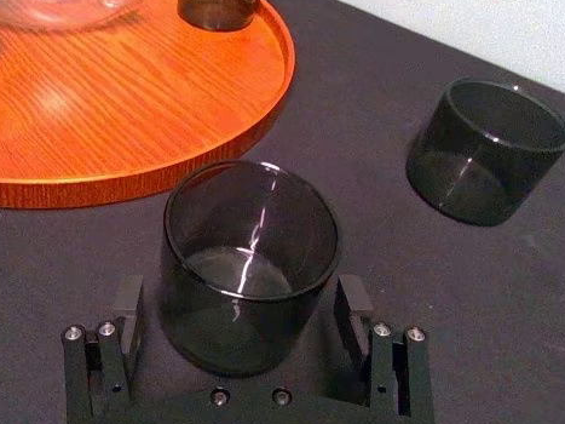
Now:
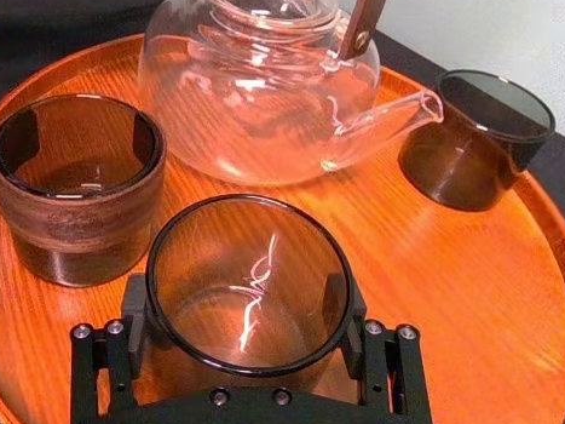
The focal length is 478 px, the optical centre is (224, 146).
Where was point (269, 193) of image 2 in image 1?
[71, 34]
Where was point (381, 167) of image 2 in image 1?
[165, 15]
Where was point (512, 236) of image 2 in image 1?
[256, 44]
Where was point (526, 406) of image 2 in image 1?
[242, 119]
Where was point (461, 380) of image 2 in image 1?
[202, 113]
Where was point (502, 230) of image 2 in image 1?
[251, 41]
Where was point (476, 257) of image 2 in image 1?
[227, 56]
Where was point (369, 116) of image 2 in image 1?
out of view
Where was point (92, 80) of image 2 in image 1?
out of view
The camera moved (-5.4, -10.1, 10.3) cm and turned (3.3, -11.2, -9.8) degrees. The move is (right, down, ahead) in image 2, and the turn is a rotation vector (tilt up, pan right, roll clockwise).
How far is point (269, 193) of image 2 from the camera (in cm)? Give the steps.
Same point in image 1: (71, 34)
Lens distortion: small
Corrected for the turn = (71, 34) rotated by (-3.3, 11.2, 9.8) degrees = (188, 51)
Parallax in y = 51 - 193 = -142 px
Pixels from centre = 51 - 146 = -95 px
Depth = (focal length * move down - pixels from centre * move ahead) / parallax = (478 * (-10.1) - (-95) * 10.3) / (-142) = (-4827.8 - (-978.5)) / (-142) = -3849.3 / (-142) = 27.1 cm
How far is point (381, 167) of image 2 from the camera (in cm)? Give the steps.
Same point in image 1: (165, 15)
Lens distortion: small
Corrected for the turn = (165, 15) rotated by (-3.3, 11.2, 9.8) degrees = (279, 44)
Parallax in y = 44 - 167 = -123 px
Pixels from centre = 44 - 146 = -102 px
Depth = (focal length * move down - pixels from centre * move ahead) / parallax = (478 * (-10.1) - (-102) * 10.3) / (-123) = (-4827.8 - (-1050.6)) / (-123) = -3777.2 / (-123) = 30.7 cm
